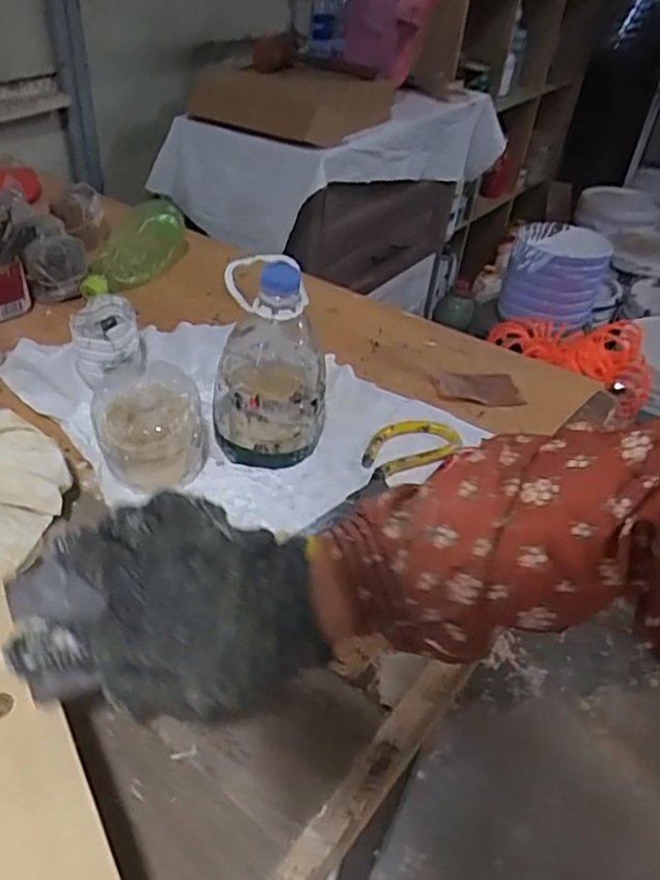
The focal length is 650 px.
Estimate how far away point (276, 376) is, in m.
0.52
